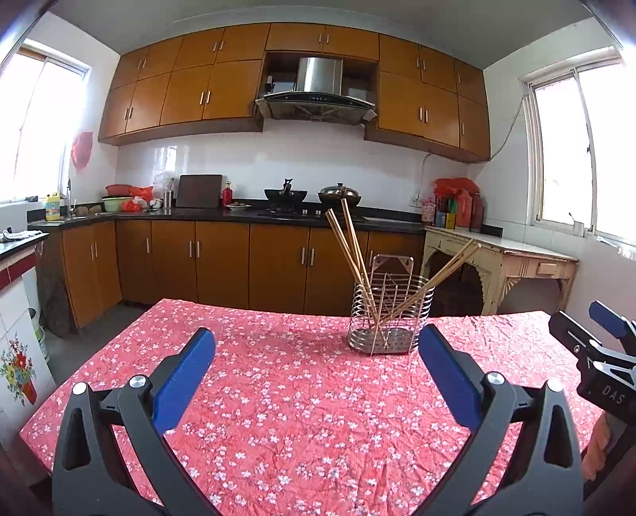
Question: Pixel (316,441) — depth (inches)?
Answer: Looks like 8.6 in.

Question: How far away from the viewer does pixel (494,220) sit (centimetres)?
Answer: I'd say 166.2 cm.

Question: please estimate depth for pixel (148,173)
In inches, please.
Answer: It's 72.2 in away.

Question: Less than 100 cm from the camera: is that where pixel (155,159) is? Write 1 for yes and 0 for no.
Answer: 0

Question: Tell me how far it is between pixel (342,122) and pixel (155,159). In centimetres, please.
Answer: Close to 175.6 cm.

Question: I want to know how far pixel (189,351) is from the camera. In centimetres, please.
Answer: The depth is 8.6 cm.

